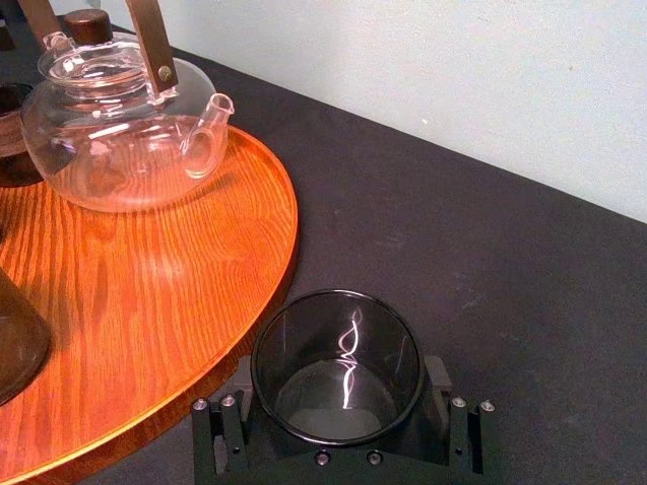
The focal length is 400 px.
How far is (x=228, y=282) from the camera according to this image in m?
0.25

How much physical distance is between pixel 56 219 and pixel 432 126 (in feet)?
1.07

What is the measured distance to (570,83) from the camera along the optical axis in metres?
0.28

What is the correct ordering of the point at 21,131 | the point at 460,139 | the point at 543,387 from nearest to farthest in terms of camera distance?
the point at 543,387, the point at 21,131, the point at 460,139

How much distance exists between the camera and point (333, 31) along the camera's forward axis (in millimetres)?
392

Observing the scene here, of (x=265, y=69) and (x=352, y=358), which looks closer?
(x=352, y=358)

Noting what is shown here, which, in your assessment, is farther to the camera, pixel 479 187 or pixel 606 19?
pixel 479 187

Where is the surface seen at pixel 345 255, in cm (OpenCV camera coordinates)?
(1.5, 0.9, 27.2)

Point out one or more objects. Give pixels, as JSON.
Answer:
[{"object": "glass", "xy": [337, 366]}]

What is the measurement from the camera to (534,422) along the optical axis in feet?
0.62

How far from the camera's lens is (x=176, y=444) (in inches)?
7.24

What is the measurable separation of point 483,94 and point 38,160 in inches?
13.51

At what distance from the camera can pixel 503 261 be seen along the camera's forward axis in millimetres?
265

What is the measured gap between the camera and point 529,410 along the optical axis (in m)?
0.19

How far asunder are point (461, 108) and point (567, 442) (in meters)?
0.27

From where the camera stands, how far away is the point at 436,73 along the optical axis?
1.133 feet

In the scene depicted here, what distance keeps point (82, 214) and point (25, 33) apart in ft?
1.77

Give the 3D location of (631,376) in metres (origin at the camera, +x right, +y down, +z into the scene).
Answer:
(0.160, 0.070, 0.204)
